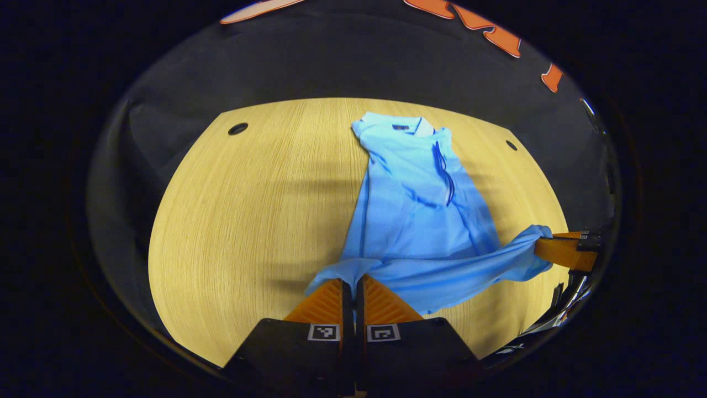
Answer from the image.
Tell me how far into the scene the surface at (320, 313) sits, measured from the camera. Reply in plain English. The camera is 85mm from the surface at (320, 313).
Let me know the depth of the surface at (421, 87). Reply in plain English. I'd say 379mm.
Along the viewing direction, how far away is the surface at (449, 195)? Reply in plain English. Around 245mm.
Tell me the distance from the viewpoint to the surface at (372, 219). Reply in plain English. That's 223mm.
